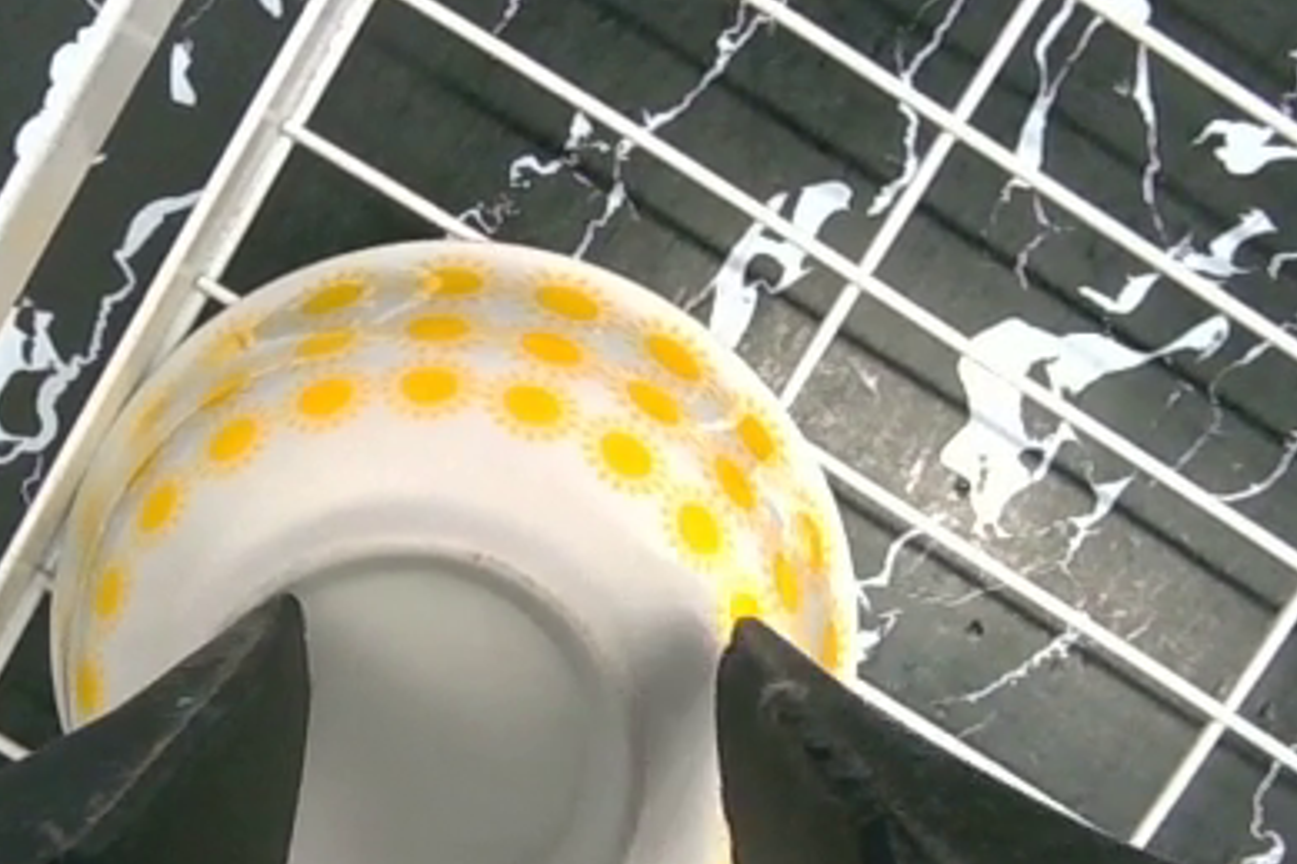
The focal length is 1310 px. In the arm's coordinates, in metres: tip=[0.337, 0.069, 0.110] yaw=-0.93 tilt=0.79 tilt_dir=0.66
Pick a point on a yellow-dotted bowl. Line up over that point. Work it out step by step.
Yellow-dotted bowl: at (518, 485)
Spot straight below the gripper: (503, 641)
Offset right in the picture ≈ 0.002 m
Offset up in the picture ≈ 0.017 m
Picture right, in the arm's axes = (cos(yaw), sin(yaw)) = (cos(-0.93), sin(-0.93)) = (0.598, -0.802)
Picture up, in the arm's axes = (-sin(yaw), cos(yaw)) = (0.802, 0.598)
Move = offset right × picture right + offset up × picture up = 0.002 × (0.598, -0.802) + 0.017 × (0.802, 0.598) = (0.015, 0.009) m
Target = tip + move = (0.337, 0.069) + (0.015, 0.009) = (0.352, 0.078) m
Length of the move = √(0.015² + 0.009²) = 0.017 m
Lined up already (within 0.02 m)? 0.017 < 0.02, so yes
